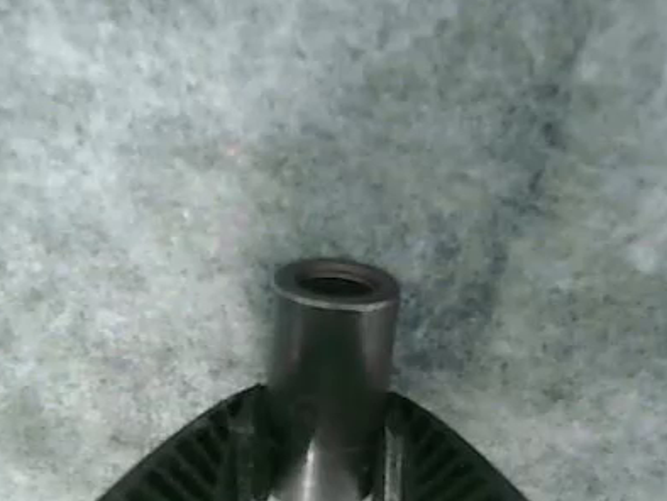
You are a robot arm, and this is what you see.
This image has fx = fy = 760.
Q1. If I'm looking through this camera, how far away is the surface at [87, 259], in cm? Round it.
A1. Its depth is about 12 cm.

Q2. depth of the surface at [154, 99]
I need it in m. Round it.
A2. That's 0.11 m.

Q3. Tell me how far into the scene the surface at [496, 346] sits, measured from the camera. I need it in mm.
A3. Roughly 120 mm.

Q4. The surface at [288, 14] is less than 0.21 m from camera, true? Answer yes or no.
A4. Yes

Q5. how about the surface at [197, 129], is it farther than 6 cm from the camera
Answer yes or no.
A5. Yes

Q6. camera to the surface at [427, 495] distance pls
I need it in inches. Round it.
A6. I'd say 4 in.

